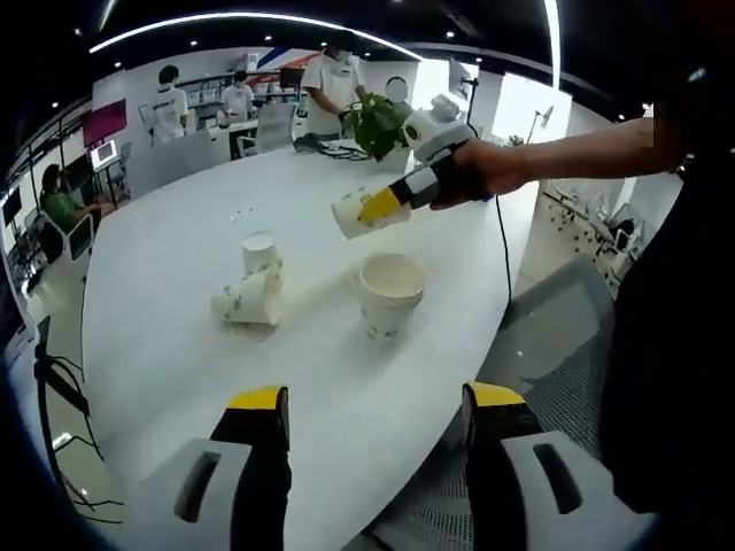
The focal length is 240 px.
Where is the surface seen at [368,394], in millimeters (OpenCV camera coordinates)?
(-6, 137, 253)

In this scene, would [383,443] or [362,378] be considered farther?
[362,378]

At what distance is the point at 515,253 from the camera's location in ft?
1.77

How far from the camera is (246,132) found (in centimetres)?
218.5

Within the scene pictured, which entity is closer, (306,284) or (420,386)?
(420,386)

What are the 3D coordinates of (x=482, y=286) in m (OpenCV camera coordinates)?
(0.206, 0.023, 0.425)

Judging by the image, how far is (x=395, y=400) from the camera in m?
0.25

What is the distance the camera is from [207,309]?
306mm

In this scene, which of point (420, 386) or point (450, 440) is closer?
point (450, 440)

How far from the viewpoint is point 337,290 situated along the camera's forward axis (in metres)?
0.37

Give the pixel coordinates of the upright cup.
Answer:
(389, 294)

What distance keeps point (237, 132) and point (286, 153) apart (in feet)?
6.24

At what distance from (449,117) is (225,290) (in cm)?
35.6

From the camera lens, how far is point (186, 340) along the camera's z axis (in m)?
0.26

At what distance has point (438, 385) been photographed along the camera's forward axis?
26.9 centimetres

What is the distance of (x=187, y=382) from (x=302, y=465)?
0.17 m

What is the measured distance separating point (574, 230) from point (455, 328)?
440.6 cm

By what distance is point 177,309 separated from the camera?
29.2cm
